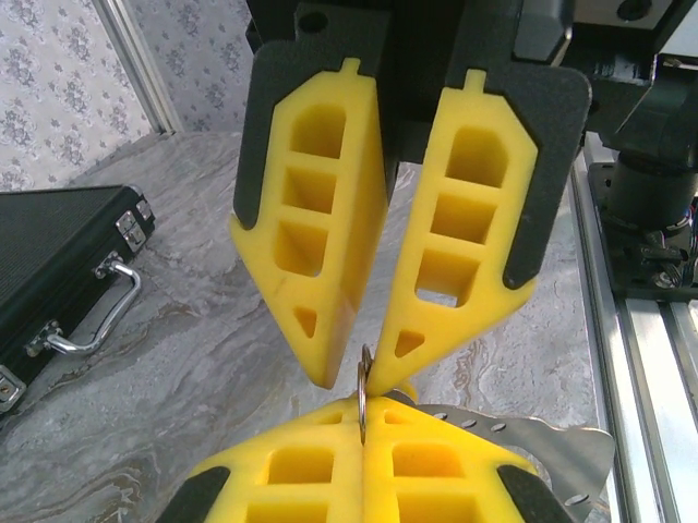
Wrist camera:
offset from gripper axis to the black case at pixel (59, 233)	left by 29.5 centimetres, down by 8.3 centimetres
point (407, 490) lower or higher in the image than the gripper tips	lower
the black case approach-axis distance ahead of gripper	31.6 centimetres
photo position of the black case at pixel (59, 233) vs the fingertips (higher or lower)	higher
